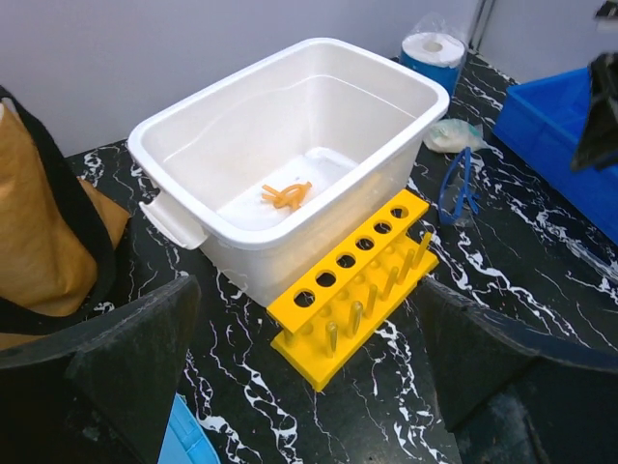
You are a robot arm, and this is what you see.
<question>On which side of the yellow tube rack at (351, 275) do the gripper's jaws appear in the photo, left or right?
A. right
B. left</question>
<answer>B</answer>
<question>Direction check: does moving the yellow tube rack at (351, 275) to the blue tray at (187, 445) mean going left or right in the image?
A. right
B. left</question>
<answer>B</answer>
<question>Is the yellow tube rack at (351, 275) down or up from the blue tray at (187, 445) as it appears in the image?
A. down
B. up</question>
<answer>B</answer>
